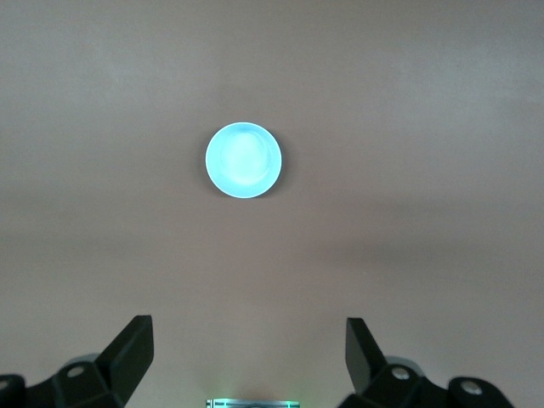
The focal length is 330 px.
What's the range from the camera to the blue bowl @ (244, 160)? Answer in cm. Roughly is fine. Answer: 56cm from the camera.
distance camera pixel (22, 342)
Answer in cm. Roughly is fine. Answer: I'd say 64cm.
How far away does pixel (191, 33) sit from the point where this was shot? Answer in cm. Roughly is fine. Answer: Looks like 51cm.
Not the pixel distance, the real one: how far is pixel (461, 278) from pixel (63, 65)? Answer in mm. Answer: Close to 785mm.
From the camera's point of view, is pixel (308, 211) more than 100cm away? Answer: no
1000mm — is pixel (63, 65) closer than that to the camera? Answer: yes
